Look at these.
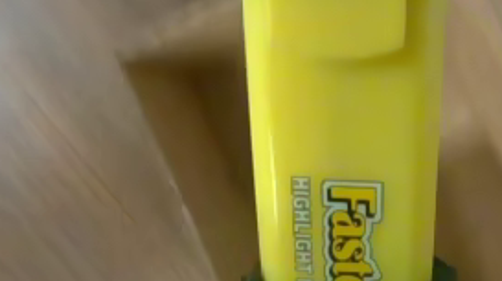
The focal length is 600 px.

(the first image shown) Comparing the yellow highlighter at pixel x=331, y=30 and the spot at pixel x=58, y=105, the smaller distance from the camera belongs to the yellow highlighter at pixel x=331, y=30.
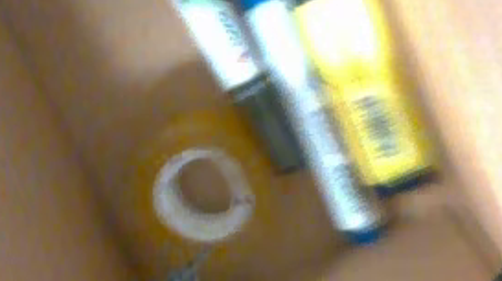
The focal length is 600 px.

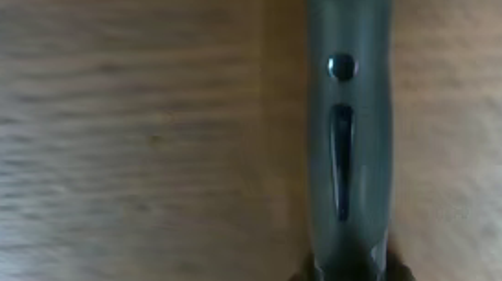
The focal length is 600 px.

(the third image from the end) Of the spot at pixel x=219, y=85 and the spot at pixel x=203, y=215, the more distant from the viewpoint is the spot at pixel x=219, y=85.
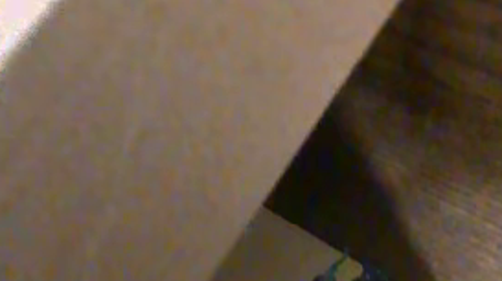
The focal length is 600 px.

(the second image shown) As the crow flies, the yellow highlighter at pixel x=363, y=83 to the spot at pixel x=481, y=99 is 8.8 centimeters.
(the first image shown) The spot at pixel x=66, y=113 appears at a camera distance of 35.1 centimeters.
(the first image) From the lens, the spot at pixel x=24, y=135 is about 35.6 centimeters away.
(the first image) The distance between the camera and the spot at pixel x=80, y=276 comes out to 35.4 centimeters.
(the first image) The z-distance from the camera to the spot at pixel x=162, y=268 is 34.6 centimeters.
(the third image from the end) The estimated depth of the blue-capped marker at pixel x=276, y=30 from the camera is 21.1 centimeters.
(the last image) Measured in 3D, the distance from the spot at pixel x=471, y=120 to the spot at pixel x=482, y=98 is 0.6 centimeters.
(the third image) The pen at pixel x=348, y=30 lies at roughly 6.9 centimeters from the camera.
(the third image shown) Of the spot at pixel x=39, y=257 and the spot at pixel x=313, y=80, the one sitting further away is the spot at pixel x=39, y=257.
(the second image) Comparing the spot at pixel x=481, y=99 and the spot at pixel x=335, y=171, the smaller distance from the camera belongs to the spot at pixel x=481, y=99.
